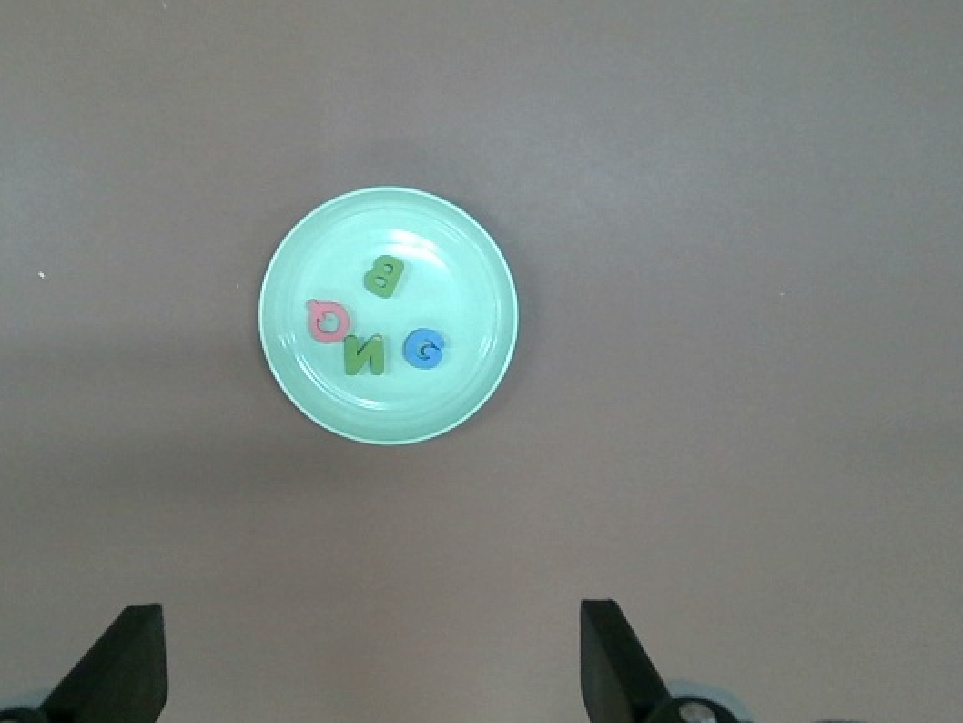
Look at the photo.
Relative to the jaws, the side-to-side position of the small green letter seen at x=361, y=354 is 3.1 centimetres left.
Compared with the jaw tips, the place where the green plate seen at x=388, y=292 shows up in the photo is higher.
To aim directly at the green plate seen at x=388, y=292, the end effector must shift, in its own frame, up.
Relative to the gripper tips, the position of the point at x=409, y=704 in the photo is lower.
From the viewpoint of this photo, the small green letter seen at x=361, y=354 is 56.1 centimetres away.
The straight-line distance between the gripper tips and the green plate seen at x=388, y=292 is 40.7 centimetres.
